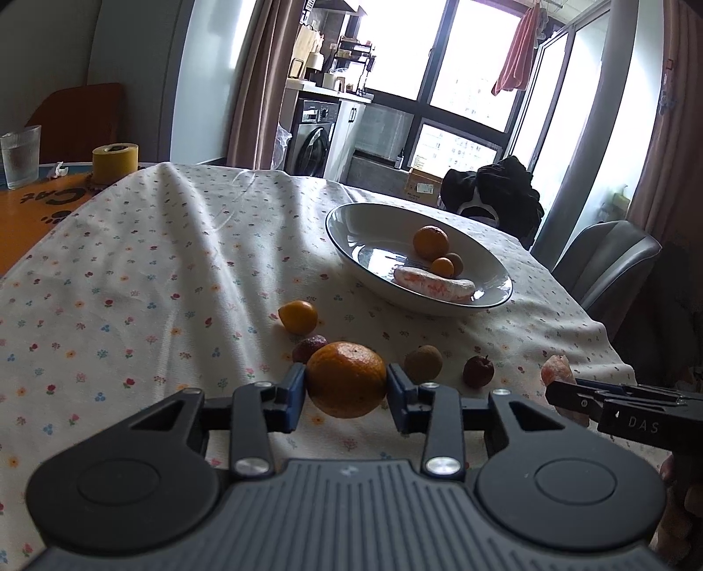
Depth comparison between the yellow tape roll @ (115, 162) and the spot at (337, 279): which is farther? My answer is the yellow tape roll @ (115, 162).
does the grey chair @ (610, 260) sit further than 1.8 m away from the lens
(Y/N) N
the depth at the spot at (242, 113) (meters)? Roughly 1.072 m.
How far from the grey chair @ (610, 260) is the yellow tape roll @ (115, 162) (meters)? I get 1.441 m.
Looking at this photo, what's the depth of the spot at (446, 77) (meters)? I'd say 2.302 m.
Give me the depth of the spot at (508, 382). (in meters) That's 0.248 m.
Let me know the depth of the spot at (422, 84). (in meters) 2.387 m.
